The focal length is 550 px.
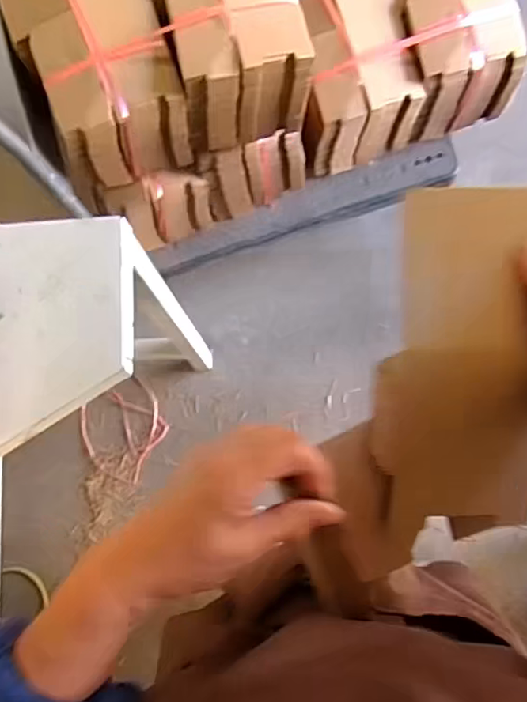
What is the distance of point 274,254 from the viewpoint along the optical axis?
50.77 inches

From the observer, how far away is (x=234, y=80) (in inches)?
34.04

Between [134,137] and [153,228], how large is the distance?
0.222 metres

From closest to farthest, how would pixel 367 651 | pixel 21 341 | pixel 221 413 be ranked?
1. pixel 367 651
2. pixel 21 341
3. pixel 221 413

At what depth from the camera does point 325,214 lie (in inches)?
48.54

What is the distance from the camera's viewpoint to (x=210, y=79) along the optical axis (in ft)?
2.809

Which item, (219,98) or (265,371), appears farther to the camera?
(265,371)

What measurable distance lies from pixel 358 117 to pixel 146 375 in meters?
0.695

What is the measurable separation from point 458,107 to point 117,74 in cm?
62.6

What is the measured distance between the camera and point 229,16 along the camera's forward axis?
85.0 centimetres

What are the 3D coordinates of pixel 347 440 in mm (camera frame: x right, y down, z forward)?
(58, 65, 385)

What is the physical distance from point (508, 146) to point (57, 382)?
1258mm

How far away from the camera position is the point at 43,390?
1.987 ft

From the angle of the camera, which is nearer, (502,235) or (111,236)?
(502,235)

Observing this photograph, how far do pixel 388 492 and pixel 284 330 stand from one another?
0.924m

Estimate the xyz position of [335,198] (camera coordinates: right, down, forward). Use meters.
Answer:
(0.145, -0.306, 1.219)

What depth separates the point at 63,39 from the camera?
86.2 centimetres

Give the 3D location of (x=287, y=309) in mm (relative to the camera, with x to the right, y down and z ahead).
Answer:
(52, -86, 1307)

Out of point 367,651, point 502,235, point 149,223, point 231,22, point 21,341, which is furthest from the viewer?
point 149,223

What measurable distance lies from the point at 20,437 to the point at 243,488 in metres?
0.414

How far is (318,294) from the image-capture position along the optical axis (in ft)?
4.223

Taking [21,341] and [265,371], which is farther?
[265,371]

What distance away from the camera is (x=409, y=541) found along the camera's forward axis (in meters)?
0.413
